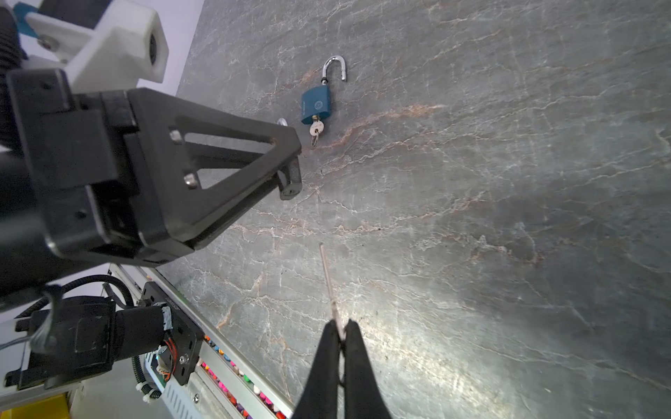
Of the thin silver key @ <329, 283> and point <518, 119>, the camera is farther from the thin silver key @ <329, 283>.
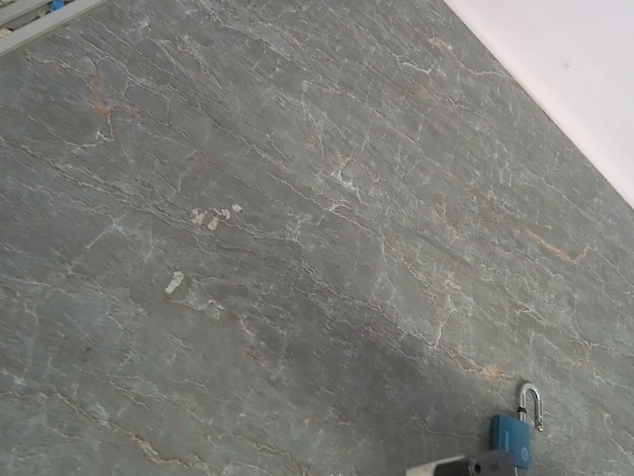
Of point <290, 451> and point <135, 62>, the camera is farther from point <135, 62>.
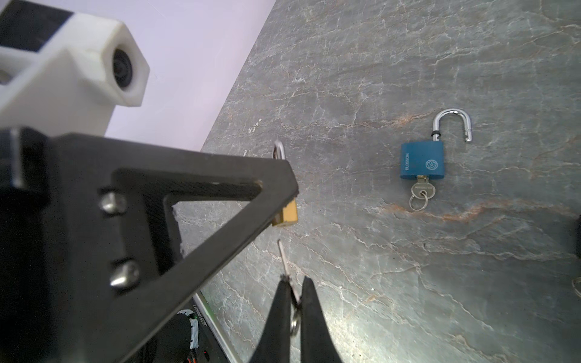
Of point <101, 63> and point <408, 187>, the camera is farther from point <408, 187>.
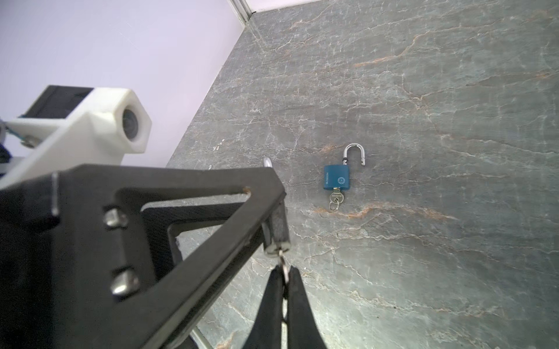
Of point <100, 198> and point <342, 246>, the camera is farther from point <342, 246>.
